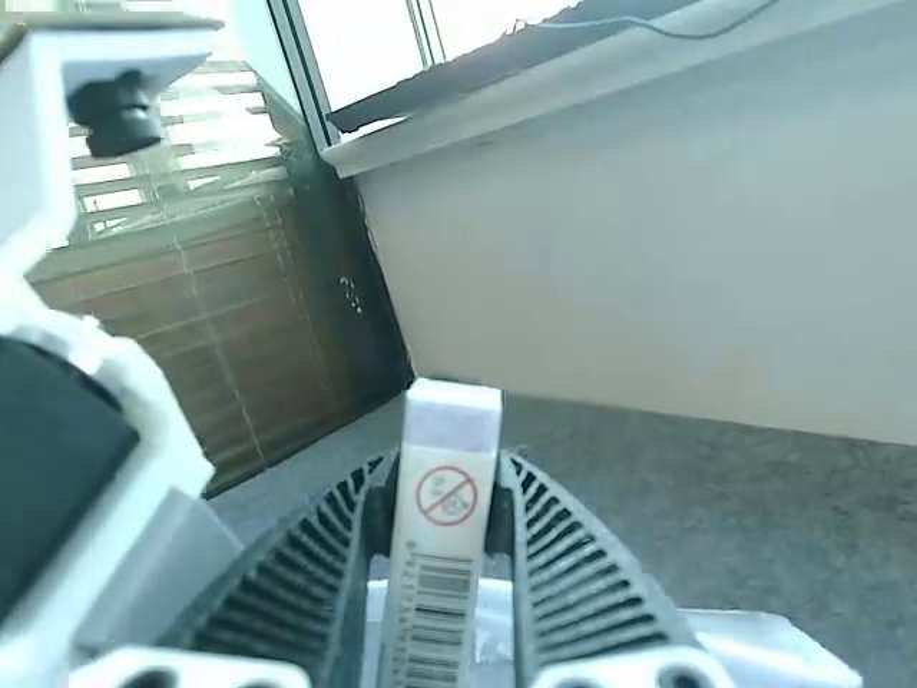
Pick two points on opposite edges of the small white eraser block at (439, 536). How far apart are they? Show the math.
Real size ≈ 1.6 cm
Edge pixels: (393, 532), (484, 541)
Size in pixels = √((484 − 393)² + (541 − 532)²) = 91 px
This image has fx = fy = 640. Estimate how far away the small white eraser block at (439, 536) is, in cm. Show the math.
Distance from the camera = focal length × real size ÷ size in pixels = 640 × 1.6 ÷ 91 = 11.3 cm
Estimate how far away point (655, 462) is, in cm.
44.2
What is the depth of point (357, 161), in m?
0.620
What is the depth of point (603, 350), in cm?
52.5
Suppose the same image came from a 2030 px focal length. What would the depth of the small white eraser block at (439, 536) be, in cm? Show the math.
Distance from the camera = focal length × real size ÷ size in pixels = 2030 × 1.6 ÷ 91 = 35.7 cm
